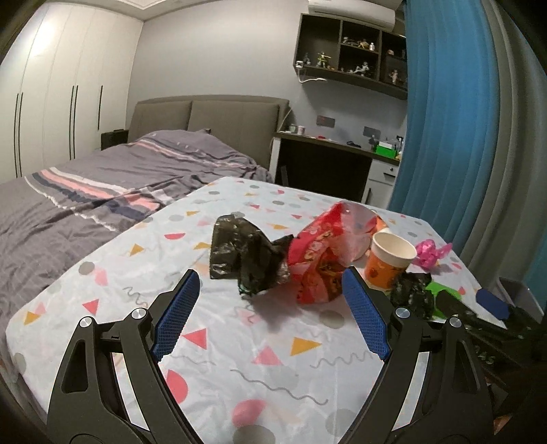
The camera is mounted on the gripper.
Q: How far is pixel (241, 109) from where the picture was taken, in m?
A: 1.67 m
Q: Quick one: depth of pixel (347, 205), in m?
A: 0.21 m
Q: In this picture, how far from the camera is pixel (142, 219), in m?
A: 0.57 m
Q: What's the camera's distance to pixel (369, 111), in m?
A: 1.63 m
Q: Next, the distance between pixel (369, 111) and pixel (180, 155). Answer in m.
A: 1.72 m
